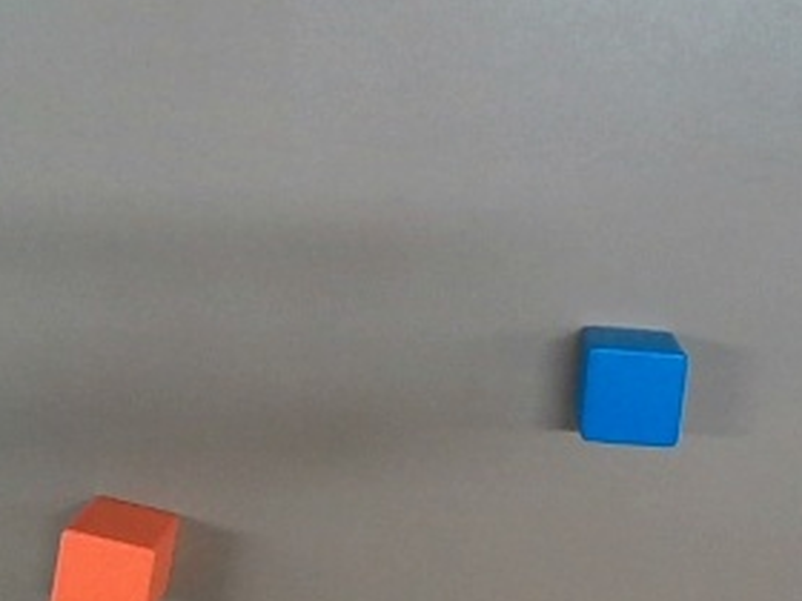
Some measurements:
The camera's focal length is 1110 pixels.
- breadth of the blue cube at column 634, row 384: 2.1 inches
- real distance the blue cube at column 634, row 384 to the orange cube at column 110, row 559: 11.2 inches
- the orange cube at column 110, row 559 camera depth: 22.6 inches
